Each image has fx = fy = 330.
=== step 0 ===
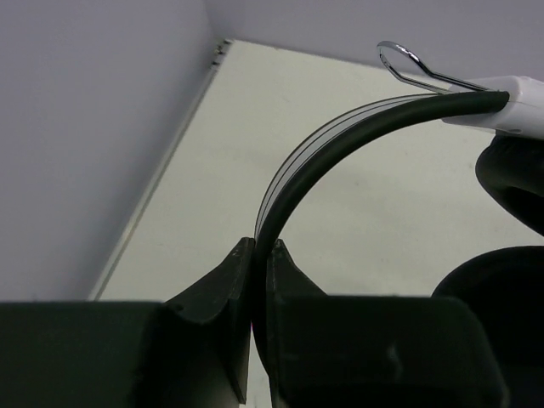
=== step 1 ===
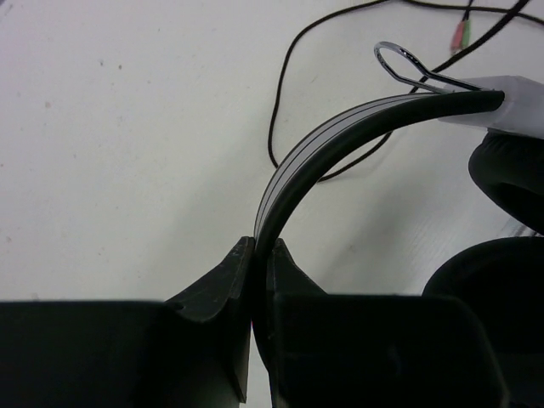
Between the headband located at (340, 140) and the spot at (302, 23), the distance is 36.7 cm.
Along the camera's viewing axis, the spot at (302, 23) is 41.8 cm out.
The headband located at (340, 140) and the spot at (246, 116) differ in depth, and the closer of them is the headband located at (340, 140).
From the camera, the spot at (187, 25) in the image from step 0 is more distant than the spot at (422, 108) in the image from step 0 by 45.0 cm.
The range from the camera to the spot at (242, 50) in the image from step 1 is 42.1 cm.
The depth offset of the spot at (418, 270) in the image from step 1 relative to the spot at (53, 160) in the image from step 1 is -6.1 cm.
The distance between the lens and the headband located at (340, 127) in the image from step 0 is 12.5 cm.
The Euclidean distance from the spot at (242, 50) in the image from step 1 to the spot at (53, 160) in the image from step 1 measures 28.2 cm.
